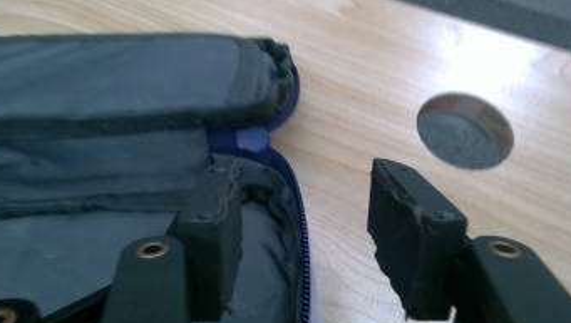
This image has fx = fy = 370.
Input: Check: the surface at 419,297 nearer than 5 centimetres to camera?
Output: no
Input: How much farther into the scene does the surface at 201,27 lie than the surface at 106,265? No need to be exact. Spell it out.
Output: eight centimetres
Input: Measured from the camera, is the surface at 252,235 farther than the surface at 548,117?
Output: no
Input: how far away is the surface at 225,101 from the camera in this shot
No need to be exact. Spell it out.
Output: fourteen centimetres
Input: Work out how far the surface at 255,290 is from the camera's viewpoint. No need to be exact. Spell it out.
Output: fifteen centimetres
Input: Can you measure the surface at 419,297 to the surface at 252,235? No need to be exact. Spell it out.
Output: nine centimetres
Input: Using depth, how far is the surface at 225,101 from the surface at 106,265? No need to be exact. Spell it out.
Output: nine centimetres
